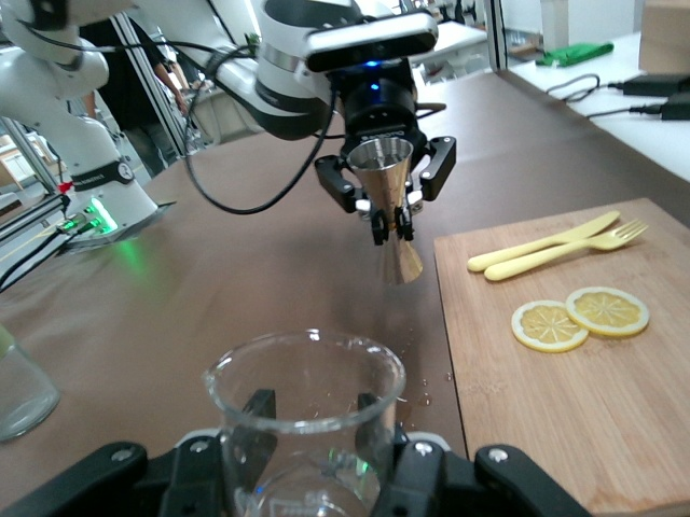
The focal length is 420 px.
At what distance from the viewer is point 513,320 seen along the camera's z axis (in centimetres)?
35.0

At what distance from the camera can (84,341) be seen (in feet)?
1.869

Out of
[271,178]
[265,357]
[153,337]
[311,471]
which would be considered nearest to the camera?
[311,471]

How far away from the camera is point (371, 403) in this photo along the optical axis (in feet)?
0.451

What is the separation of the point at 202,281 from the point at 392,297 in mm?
314

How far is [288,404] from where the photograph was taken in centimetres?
14.5

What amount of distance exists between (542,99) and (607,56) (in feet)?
1.149

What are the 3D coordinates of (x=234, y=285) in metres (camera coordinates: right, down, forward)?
(-0.158, 0.036, 0.584)

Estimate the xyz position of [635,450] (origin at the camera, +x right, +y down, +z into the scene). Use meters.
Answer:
(0.168, 0.111, 0.241)

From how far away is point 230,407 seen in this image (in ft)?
0.357

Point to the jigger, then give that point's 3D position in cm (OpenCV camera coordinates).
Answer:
[390,206], at (3.2, -4.1, 31.4)

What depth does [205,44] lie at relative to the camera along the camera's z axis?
0.509 meters

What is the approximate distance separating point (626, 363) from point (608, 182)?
0.334 meters

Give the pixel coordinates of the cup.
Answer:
(307, 414)

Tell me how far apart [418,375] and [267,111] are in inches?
13.20

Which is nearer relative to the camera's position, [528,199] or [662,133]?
[528,199]

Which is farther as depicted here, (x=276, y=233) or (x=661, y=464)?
(x=276, y=233)

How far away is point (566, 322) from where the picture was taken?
1.091ft

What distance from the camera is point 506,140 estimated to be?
76.7 centimetres
